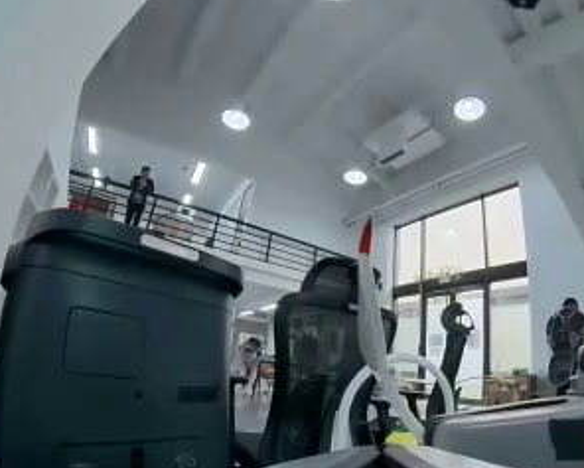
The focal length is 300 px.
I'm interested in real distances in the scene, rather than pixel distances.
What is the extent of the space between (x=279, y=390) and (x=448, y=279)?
209.34 inches

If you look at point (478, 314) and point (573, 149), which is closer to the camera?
point (573, 149)

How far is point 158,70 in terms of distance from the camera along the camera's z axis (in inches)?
194.94

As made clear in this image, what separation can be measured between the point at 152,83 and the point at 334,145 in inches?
137.94

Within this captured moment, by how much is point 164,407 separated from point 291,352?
39.3 centimetres

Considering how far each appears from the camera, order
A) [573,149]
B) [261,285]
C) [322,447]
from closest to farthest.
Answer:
1. [322,447]
2. [573,149]
3. [261,285]

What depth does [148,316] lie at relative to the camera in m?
0.607

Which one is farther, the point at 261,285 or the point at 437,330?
the point at 261,285

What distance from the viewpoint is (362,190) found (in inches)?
272.95

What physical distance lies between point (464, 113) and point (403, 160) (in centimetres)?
168.7

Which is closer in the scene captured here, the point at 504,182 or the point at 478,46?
the point at 478,46

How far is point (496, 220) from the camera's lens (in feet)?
15.174

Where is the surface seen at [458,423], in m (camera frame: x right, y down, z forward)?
(0.078, 0.092, 0.109)

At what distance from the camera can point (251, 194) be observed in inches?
244.98

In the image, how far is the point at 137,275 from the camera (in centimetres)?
61.0

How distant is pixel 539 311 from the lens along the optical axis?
10.658ft

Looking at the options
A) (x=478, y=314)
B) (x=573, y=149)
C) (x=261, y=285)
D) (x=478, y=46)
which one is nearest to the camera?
(x=478, y=46)

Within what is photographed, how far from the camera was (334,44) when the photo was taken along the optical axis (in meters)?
4.183

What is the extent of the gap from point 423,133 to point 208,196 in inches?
168.24

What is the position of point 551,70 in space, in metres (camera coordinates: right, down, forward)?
(1.443, -1.113, 1.316)

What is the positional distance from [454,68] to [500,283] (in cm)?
358.9

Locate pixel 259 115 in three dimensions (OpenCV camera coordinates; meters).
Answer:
(-0.639, -2.164, 5.631)

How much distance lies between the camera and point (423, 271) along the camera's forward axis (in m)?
5.811
